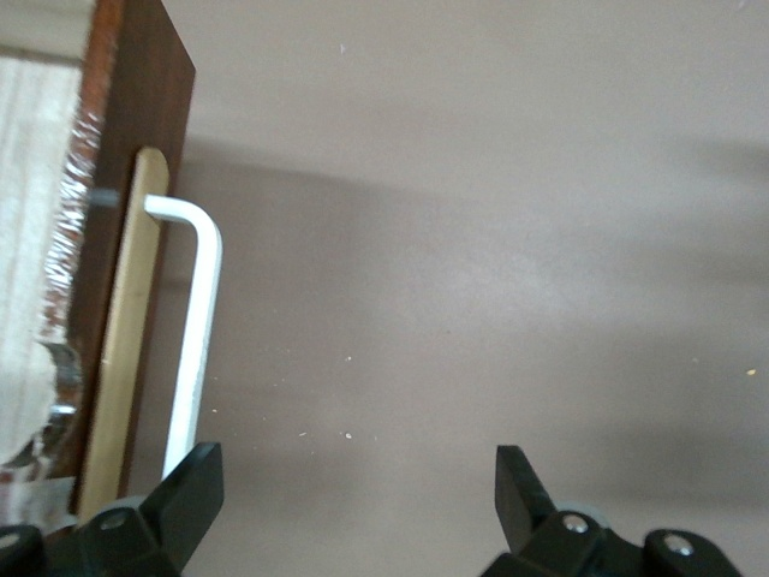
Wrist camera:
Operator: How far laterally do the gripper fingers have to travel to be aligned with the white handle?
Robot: It comes to 8.0 cm left.
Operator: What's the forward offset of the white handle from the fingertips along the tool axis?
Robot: Approx. 3.3 cm.
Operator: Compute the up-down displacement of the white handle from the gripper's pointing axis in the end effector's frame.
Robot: You need 9.4 cm up.
